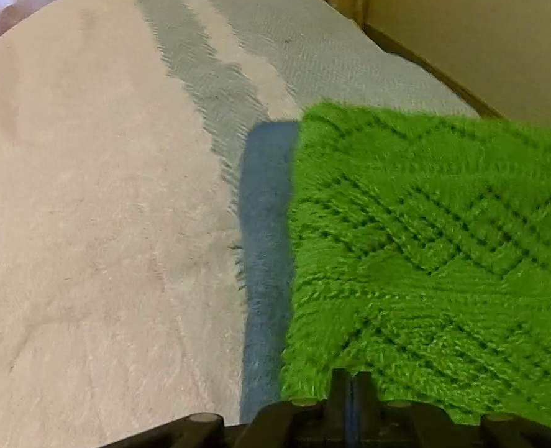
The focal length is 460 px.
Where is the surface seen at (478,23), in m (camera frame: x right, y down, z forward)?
(0.496, -0.538, 1.051)

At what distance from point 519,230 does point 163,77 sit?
378 millimetres

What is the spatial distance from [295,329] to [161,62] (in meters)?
0.402

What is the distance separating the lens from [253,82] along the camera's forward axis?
0.433m

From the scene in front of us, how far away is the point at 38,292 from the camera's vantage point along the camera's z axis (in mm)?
319

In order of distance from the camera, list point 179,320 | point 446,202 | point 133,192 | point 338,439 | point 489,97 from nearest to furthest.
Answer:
point 338,439 < point 446,202 < point 179,320 < point 133,192 < point 489,97

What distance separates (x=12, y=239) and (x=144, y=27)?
314mm

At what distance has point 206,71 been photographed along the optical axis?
45.0 cm

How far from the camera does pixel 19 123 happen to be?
1.497ft

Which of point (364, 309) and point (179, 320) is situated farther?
point (179, 320)

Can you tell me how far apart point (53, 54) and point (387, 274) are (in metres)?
0.569

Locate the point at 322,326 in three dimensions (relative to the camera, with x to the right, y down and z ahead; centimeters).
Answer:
(1.5, 3.4, 15.3)

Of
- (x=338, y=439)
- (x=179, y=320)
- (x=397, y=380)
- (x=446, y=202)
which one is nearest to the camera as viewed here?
(x=338, y=439)

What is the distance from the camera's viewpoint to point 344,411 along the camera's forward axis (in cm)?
10.5

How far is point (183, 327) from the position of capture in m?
0.295

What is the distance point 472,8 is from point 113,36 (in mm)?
916

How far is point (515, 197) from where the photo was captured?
19.7 cm

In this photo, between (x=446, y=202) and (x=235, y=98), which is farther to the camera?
(x=235, y=98)

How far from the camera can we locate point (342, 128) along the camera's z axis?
0.214 metres

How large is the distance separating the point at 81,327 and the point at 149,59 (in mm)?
307

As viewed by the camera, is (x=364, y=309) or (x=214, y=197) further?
(x=214, y=197)

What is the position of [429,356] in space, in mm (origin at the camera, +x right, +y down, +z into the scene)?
(54, 46, 153)

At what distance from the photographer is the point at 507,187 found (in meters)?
0.199
